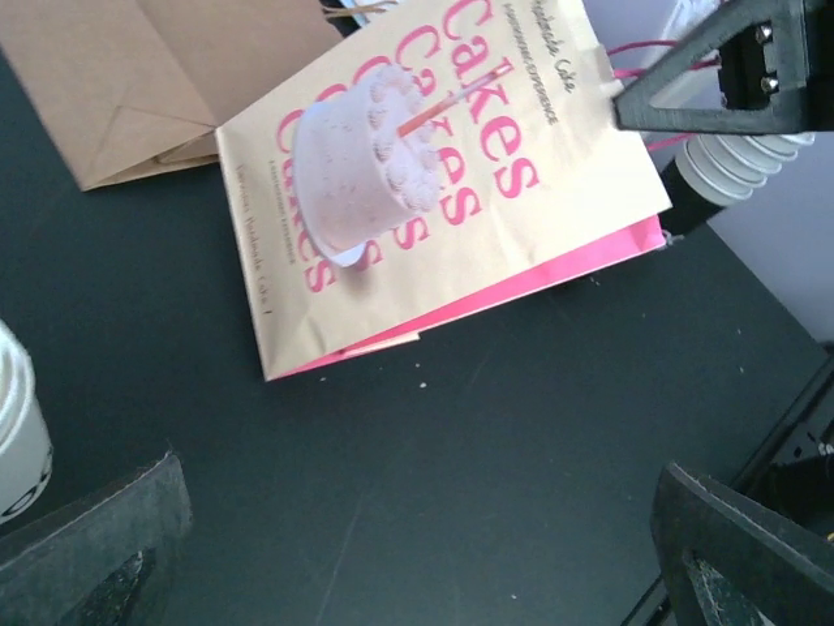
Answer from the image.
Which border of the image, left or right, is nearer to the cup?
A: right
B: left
B
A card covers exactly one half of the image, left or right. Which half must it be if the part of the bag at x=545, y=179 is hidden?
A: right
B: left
A
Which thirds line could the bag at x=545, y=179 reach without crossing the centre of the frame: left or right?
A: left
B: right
B
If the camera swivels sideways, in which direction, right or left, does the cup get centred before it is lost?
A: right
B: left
B
